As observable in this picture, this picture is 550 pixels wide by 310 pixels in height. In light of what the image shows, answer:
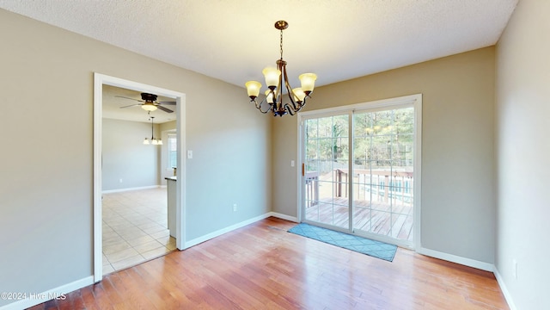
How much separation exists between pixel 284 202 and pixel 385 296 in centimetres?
255

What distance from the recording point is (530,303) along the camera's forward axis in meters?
1.57

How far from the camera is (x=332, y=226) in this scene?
3.82 m

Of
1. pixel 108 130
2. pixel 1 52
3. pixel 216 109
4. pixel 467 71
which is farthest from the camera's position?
pixel 108 130

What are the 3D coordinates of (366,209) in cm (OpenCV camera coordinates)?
(147, 87, 349)

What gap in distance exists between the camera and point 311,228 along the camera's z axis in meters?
3.85

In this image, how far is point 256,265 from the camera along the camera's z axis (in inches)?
104

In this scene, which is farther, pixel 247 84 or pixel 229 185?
pixel 229 185

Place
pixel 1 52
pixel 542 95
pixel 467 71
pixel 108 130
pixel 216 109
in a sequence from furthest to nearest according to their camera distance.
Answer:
pixel 108 130 > pixel 216 109 > pixel 467 71 > pixel 1 52 > pixel 542 95

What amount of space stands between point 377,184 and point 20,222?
4093 millimetres

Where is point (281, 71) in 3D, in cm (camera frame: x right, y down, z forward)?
(6, -78, 205)

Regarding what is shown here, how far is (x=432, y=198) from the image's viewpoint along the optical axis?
2.83 meters

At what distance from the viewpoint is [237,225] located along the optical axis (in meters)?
3.90

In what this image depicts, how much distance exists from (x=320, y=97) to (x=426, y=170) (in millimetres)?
1986

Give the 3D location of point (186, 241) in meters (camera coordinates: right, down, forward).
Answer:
(-1.27, 1.24, 3.13)

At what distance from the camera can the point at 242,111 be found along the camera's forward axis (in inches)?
157

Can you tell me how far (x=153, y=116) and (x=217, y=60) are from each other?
17.5ft

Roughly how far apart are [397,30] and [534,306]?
2.43 m

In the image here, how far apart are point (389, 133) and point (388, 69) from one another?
0.91m

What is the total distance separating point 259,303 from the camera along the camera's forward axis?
6.52ft

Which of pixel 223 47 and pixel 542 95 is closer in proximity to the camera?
pixel 542 95

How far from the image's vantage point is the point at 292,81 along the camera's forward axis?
3.62 meters
